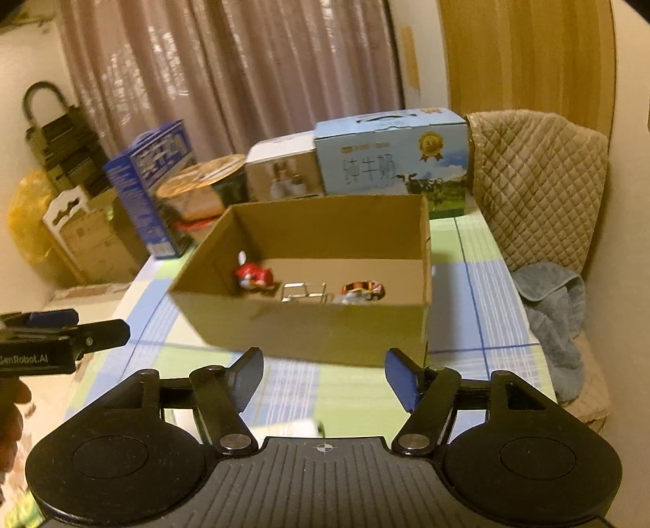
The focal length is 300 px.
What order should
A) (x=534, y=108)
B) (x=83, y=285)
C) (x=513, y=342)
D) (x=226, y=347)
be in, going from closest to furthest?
(x=513, y=342) → (x=226, y=347) → (x=534, y=108) → (x=83, y=285)

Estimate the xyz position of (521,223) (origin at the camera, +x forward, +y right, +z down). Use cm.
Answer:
(63.1, 48.6, -14.4)

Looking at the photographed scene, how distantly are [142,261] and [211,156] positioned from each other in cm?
70.9

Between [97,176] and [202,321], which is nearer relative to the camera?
[202,321]

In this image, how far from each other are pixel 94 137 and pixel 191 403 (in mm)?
2254

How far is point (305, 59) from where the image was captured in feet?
3.72

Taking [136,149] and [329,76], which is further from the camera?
[329,76]

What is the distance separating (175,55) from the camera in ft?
3.60

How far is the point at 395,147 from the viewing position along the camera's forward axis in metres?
0.48

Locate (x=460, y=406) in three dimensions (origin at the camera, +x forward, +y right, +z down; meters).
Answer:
(0.081, 0.042, 0.039)

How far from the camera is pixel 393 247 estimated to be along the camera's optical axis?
19.72 inches

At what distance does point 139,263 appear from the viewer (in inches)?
47.01

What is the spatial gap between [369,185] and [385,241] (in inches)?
4.60

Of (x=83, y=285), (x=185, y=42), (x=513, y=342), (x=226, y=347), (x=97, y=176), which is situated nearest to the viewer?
(x=513, y=342)

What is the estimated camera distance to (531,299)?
638 millimetres

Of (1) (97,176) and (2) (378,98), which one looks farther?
(1) (97,176)

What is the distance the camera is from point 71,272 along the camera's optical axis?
1191 millimetres

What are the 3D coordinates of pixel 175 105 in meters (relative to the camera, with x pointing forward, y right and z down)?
(1.303, -0.811, -0.955)

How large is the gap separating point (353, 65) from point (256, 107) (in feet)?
1.69

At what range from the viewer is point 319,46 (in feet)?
3.54

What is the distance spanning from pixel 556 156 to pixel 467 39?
333 mm

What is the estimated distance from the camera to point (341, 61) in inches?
43.32

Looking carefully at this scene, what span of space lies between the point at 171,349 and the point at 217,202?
28.8 centimetres
